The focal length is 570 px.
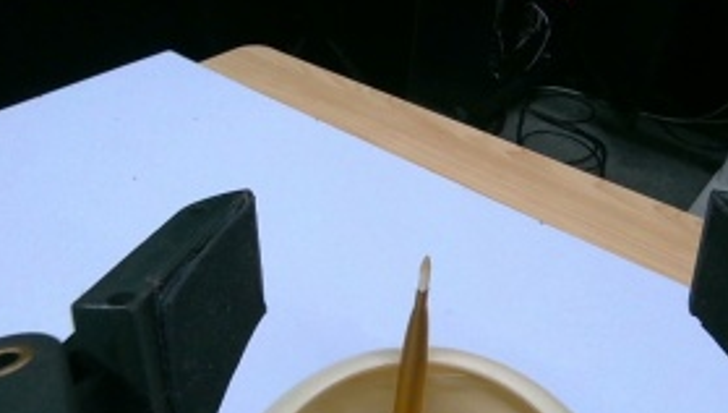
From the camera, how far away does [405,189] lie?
37.9 centimetres

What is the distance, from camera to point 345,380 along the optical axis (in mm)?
156

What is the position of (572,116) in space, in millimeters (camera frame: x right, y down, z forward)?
(674, -290, 1762)

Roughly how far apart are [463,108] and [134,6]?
87.0 cm

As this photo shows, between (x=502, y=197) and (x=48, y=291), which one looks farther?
(x=502, y=197)

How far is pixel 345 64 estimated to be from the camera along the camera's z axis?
1537mm

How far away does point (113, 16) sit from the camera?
1141 millimetres

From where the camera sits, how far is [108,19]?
1.134m

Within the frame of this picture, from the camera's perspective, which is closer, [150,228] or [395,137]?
[150,228]

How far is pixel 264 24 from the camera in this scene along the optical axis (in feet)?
4.660

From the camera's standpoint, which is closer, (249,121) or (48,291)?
(48,291)

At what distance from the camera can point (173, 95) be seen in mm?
483

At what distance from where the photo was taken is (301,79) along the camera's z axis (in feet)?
1.773

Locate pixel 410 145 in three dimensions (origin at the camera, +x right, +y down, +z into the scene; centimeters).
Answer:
(3.9, -4.9, 45.3)

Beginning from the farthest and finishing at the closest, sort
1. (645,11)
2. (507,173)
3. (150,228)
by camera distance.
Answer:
(645,11), (507,173), (150,228)

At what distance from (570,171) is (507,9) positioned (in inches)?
53.53

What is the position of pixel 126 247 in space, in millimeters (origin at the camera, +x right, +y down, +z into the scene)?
(-136, 23, 345)

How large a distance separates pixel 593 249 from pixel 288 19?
4.214 ft

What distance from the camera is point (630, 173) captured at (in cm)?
154.1

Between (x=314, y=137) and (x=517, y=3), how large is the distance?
1.452m

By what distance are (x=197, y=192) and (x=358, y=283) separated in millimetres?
135

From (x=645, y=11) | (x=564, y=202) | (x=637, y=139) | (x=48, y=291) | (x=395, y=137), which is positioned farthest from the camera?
(x=637, y=139)

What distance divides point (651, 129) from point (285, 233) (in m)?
1.682
